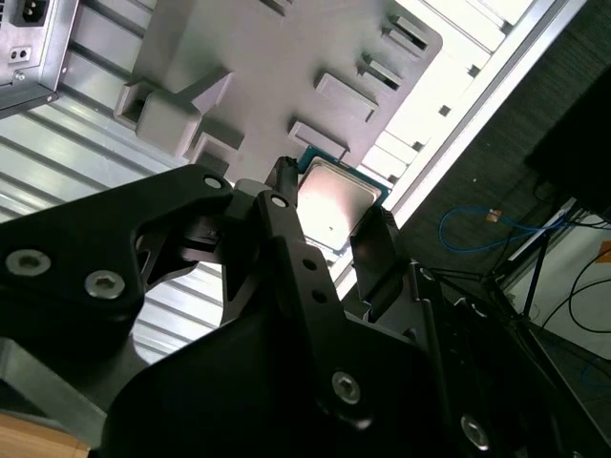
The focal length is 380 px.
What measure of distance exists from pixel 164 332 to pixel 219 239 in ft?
1.41

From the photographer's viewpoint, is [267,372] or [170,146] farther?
[170,146]

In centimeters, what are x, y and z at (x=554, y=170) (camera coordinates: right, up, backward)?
(79.1, 18.0, -118.5)

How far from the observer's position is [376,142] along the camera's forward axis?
36.3cm

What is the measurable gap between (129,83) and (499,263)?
1.44 m

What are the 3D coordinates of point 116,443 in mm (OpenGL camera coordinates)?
(-26, -30, -51)

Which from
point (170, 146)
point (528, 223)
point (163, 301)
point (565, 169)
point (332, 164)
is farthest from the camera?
point (528, 223)

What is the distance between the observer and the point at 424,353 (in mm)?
88

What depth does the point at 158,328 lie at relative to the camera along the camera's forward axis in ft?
1.59

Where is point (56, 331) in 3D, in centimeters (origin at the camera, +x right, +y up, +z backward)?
(-4.0, -1.7, -6.1)

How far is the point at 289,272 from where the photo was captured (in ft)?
0.28

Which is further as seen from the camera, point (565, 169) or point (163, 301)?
point (565, 169)

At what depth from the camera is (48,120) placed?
0.35 m

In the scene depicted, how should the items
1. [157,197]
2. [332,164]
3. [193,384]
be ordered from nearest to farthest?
[193,384] < [157,197] < [332,164]

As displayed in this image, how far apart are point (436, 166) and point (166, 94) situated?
26.5 cm

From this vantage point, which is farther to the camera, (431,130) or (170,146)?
(431,130)

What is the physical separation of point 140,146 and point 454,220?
4.057 ft

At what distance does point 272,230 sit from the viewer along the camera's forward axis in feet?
0.33

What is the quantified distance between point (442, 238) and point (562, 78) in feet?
2.05

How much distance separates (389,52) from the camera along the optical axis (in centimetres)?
31.7

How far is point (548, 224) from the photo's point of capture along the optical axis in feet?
3.54

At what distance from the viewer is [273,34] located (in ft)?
1.02

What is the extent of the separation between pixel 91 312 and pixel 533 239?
1275 mm
